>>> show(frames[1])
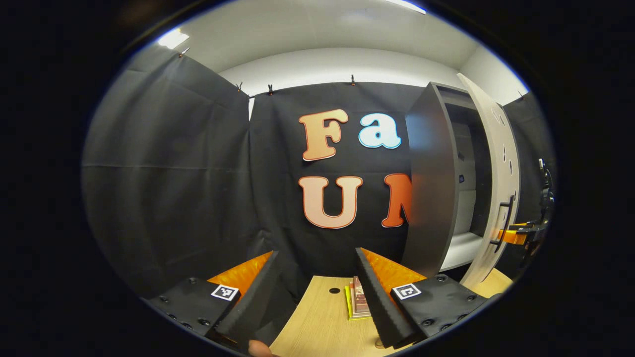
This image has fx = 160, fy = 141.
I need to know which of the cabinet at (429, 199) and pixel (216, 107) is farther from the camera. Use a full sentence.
Of the pair the cabinet at (429, 199) and pixel (216, 107), the one farther out is pixel (216, 107).
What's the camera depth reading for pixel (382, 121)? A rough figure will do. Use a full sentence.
Pixel (382, 121) sits 33 inches from the camera.
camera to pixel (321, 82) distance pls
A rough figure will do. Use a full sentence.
Pixel (321, 82) sits 40 inches from the camera.
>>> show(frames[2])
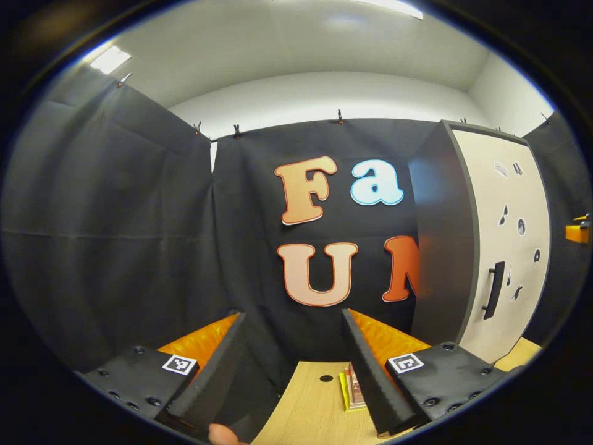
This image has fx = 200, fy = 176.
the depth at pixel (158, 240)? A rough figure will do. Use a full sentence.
In camera coordinates, pixel (158, 240) has a depth of 22 inches.
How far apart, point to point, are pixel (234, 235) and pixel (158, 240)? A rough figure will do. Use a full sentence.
The segment joining pixel (234, 235) and pixel (158, 240) has a length of 17 inches.
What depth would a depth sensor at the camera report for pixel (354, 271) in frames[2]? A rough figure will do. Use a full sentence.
Pixel (354, 271) in frames[2] has a depth from the camera of 32 inches.
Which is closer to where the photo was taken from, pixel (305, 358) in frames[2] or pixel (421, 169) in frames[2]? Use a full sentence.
Of pixel (305, 358) in frames[2] and pixel (421, 169) in frames[2], nearest the camera position is pixel (421, 169) in frames[2].
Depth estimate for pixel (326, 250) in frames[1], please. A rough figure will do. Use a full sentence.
Measured from the camera, pixel (326, 250) in frames[1] is 35 inches away.
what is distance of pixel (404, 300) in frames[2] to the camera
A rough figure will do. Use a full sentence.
The camera is separated from pixel (404, 300) in frames[2] by 28 inches.
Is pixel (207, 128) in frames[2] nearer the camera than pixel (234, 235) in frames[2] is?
no
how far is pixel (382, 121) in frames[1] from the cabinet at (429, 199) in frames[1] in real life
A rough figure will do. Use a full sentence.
The distance from the cabinet at (429, 199) in frames[1] to pixel (382, 121) in frames[1] is 24 inches.
